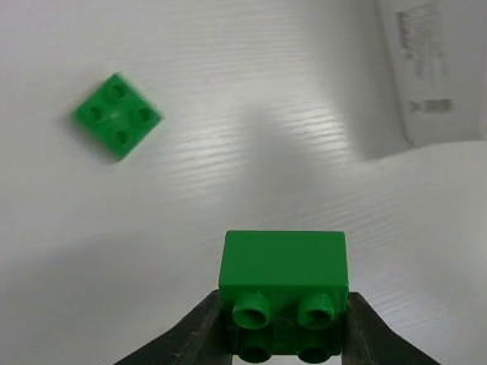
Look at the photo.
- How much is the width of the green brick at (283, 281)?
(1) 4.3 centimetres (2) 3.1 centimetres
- 2
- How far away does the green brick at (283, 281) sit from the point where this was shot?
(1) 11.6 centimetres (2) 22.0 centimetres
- 1
